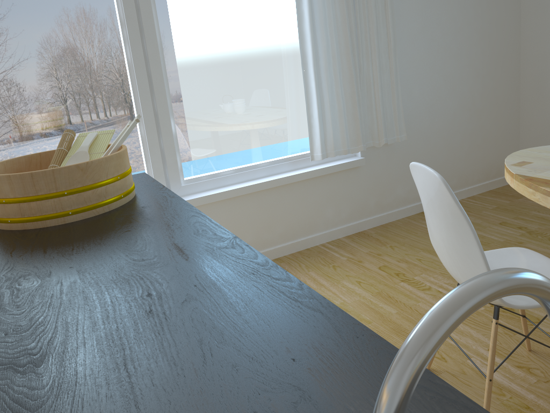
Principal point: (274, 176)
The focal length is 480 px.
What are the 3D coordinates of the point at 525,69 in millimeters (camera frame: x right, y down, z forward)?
(2081, -886, 3949)

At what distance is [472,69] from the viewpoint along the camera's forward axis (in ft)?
12.2

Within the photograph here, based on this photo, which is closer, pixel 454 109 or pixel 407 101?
pixel 407 101

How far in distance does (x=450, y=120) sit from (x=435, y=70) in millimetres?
425

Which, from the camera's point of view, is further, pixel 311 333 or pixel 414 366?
pixel 311 333

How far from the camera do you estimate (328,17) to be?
296 centimetres

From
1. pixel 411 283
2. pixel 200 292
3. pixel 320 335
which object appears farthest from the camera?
pixel 411 283

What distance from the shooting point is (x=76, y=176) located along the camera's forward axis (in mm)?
1150

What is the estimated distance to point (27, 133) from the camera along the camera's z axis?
2.46m

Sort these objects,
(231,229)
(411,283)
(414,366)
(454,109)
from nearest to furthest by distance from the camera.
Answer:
(414,366)
(411,283)
(231,229)
(454,109)

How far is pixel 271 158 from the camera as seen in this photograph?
10.3 ft

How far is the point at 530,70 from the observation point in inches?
154

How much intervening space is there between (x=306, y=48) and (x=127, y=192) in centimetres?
199

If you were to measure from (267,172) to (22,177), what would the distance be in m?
2.07

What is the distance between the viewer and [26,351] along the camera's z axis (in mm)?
613

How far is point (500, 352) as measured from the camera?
1973 mm

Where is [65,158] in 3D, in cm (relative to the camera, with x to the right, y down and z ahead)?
(-61, -5, 138)

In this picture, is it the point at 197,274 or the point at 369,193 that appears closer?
the point at 197,274

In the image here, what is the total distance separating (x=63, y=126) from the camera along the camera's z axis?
2536 mm

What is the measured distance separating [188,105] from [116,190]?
1659 mm

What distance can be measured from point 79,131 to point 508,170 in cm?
213

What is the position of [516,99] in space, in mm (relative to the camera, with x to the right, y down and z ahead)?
(2044, -653, 4026)

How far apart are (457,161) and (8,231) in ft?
11.2
